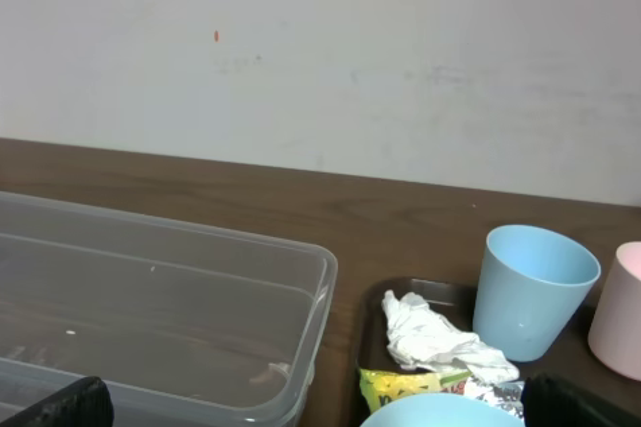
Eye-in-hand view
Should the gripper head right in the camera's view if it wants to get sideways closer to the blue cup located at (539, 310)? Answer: Yes.
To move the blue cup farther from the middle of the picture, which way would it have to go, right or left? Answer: Right.
